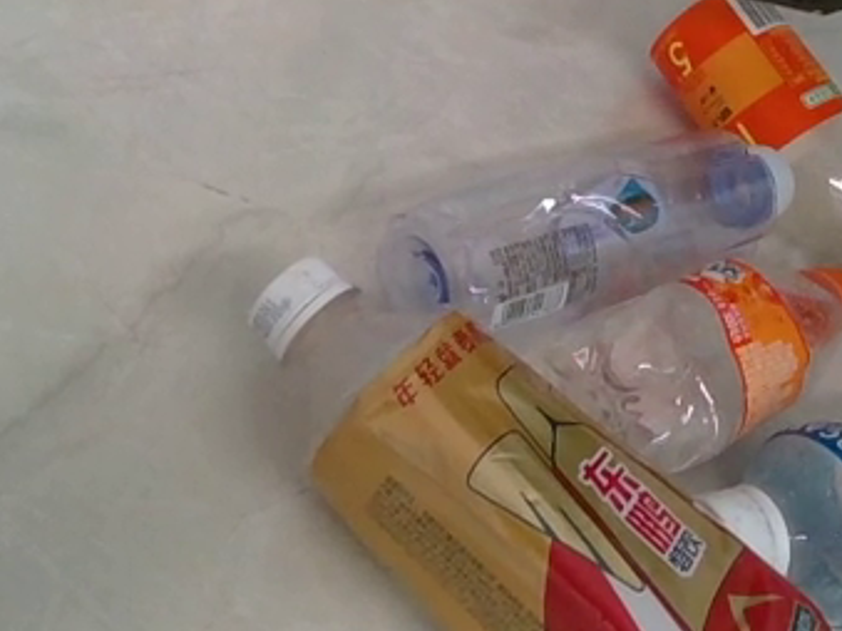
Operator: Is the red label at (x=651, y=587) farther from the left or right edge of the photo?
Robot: Left.
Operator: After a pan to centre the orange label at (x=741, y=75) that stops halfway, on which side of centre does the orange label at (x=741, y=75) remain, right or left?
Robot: Right.
